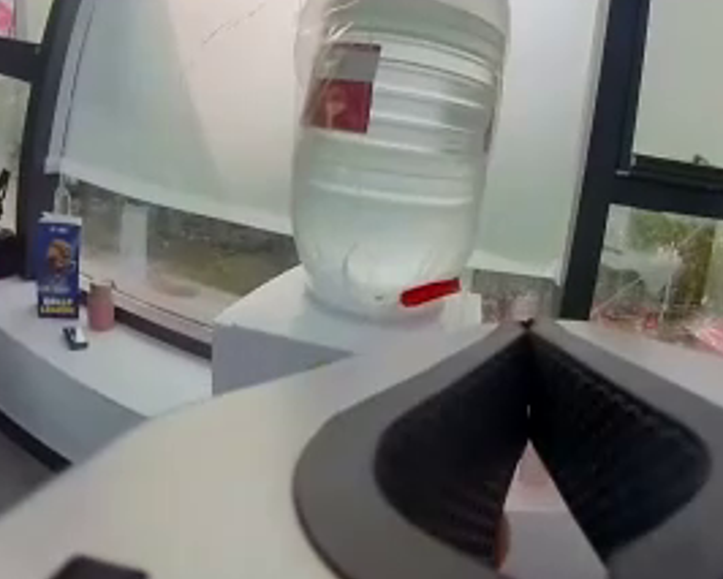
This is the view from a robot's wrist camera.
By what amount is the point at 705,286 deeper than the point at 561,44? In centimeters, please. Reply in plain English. The range offset of the point at 705,286 beyond the point at 561,44 is 20.6 cm.
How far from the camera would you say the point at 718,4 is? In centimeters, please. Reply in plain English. From where the picture was taken, the point at 718,4 is about 61.7 cm away.
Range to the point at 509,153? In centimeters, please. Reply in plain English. The z-distance from the camera to the point at 509,153 is 91.3 cm.
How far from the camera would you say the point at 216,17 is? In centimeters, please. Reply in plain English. The estimated depth of the point at 216,17 from the camera is 103.8 cm.
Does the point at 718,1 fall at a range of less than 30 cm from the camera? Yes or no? No.
